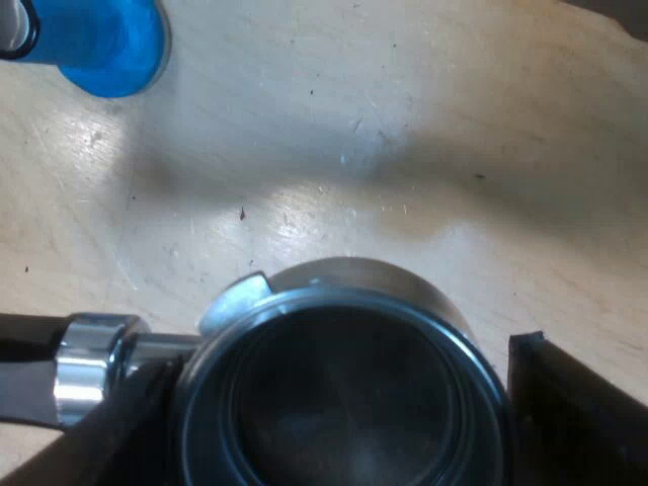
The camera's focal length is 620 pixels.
In this image, the depth of pixel (158, 377) is roughly 9.9 centimeters.
The z-distance from the camera to the blue tamper at (95, 41) is 23.0 centimeters.
Weighing the round metal basket at (339, 390) against pixel (481, 44) for camera distance, the nearer is the round metal basket at (339, 390).
